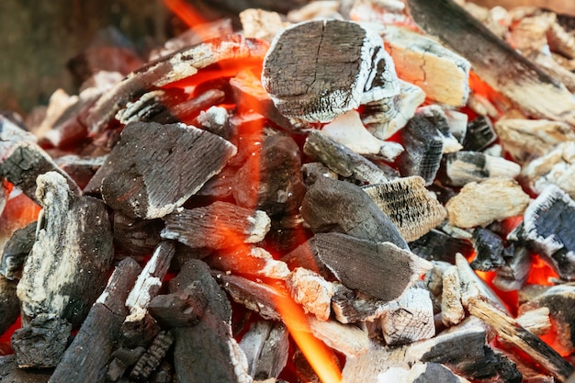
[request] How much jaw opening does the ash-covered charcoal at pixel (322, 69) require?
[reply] 5.5 cm
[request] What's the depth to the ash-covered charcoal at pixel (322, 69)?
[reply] 46.2 cm
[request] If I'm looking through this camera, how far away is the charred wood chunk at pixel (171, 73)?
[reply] 48.7 cm
